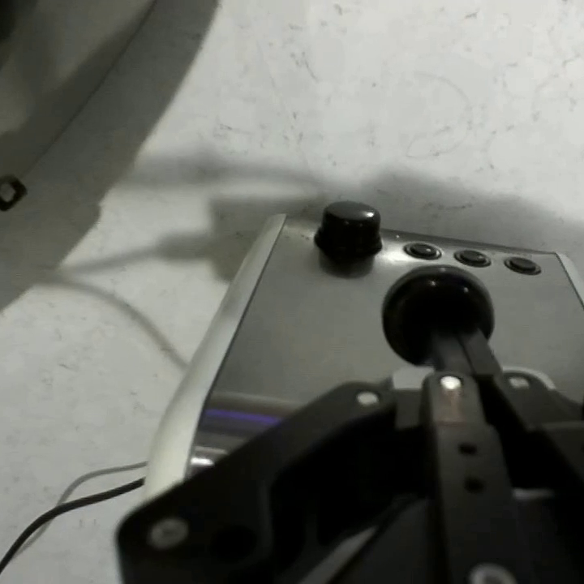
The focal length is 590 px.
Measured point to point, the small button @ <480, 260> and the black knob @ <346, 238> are 60 millimeters apart.
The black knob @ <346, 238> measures 27 millimeters across.
